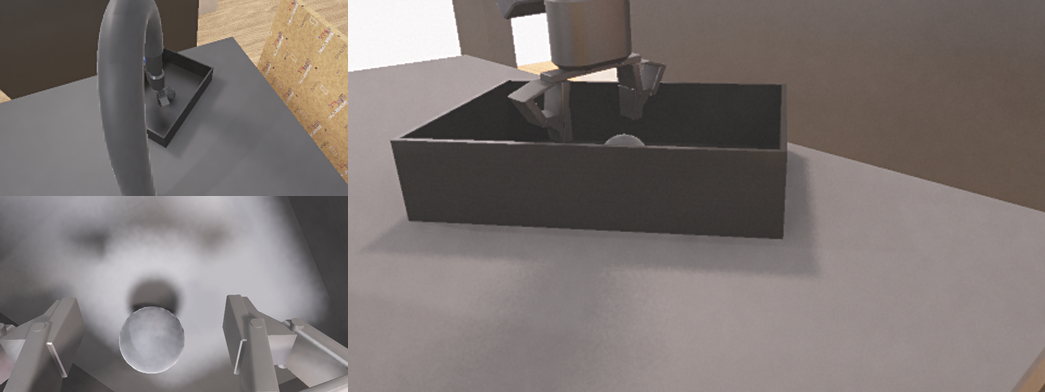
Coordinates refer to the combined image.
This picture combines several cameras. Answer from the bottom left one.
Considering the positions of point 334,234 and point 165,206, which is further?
point 165,206

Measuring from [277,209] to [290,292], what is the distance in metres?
0.056

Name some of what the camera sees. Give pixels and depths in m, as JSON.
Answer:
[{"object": "ball", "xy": [151, 339], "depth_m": 0.127}, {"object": "bin", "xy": [173, 275], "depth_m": 0.145}]

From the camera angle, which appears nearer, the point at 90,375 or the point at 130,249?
the point at 130,249

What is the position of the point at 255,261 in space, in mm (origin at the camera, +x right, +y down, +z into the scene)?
(48, -19, 142)

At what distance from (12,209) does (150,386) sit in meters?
0.159

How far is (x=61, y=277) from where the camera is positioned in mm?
143

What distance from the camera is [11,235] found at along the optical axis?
5.06 inches

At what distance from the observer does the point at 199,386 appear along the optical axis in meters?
0.206

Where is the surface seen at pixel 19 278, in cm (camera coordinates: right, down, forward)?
(-9.2, -0.9, 14.3)

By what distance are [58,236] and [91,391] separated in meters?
0.120

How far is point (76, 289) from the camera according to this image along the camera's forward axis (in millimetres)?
148

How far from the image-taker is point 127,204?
122 mm

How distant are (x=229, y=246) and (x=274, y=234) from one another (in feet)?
0.083

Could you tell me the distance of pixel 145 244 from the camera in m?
0.134

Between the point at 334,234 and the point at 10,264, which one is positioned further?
the point at 10,264

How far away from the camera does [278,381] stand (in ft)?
0.674

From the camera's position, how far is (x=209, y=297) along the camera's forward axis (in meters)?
0.155
